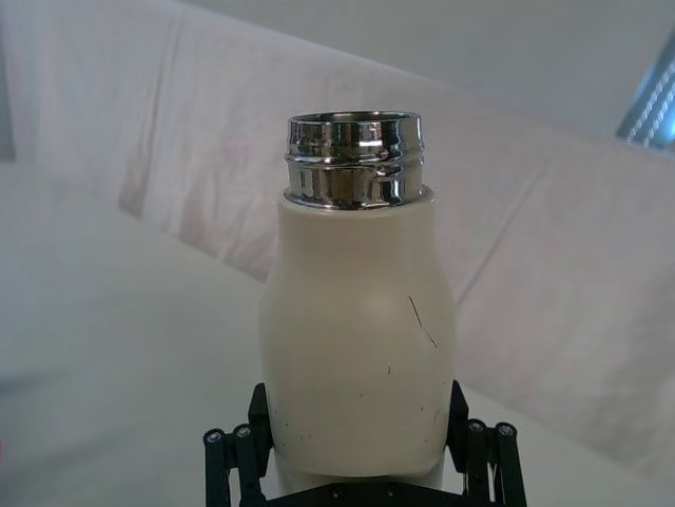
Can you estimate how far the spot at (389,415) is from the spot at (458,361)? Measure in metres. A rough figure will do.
0.44 metres

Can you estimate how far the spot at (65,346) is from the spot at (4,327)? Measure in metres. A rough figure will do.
0.06 metres

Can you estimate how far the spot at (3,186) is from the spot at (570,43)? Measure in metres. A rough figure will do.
0.84 metres

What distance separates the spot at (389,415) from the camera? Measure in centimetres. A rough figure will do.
13 centimetres

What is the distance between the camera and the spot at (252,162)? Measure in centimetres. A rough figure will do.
59 centimetres

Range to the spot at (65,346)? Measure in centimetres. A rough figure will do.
36 centimetres

